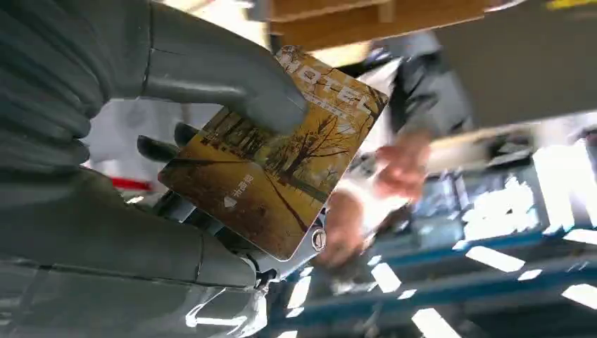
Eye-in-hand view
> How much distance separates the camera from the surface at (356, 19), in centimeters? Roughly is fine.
28 cm
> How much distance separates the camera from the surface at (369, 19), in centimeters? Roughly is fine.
28 cm
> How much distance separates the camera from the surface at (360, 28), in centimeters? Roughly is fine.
28 cm
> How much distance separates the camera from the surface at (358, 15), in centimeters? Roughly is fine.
28 cm
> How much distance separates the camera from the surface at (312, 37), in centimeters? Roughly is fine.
28 cm
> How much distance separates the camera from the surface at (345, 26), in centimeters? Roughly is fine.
28 cm
